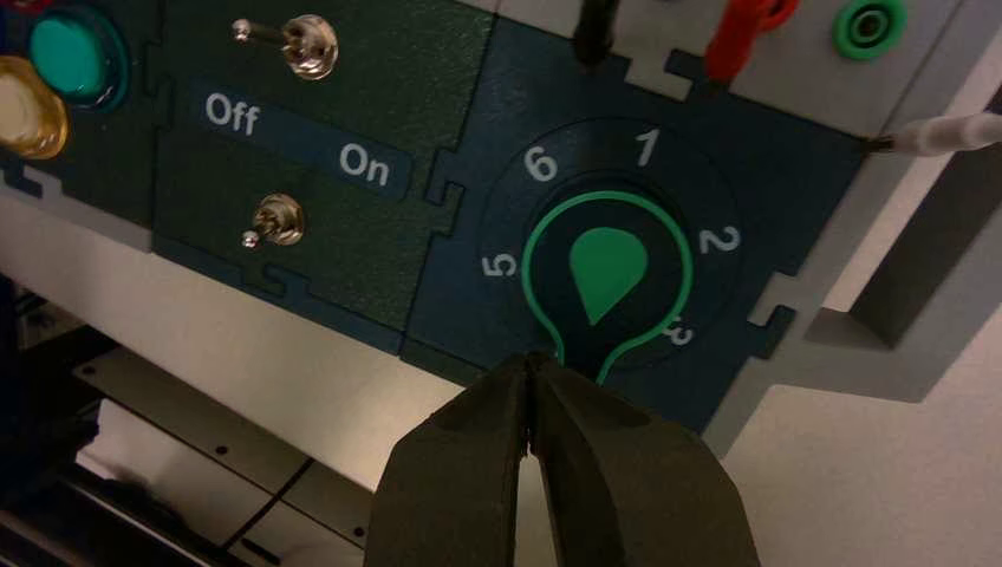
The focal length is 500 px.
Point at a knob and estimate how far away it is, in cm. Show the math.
Position in the image: (607, 275)
Endpoints: (541, 324), (671, 218)
Apparent size = sqrt((671 - 541)**2 + (324 - 218)**2) = 168 px
True size ~ 4.1 cm
Depth = focal length * true size / apparent size = 500 * 4.1 / 168 = 12.2 cm
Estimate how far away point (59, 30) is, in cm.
15.0
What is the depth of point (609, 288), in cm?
12.4
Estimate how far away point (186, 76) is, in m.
0.154
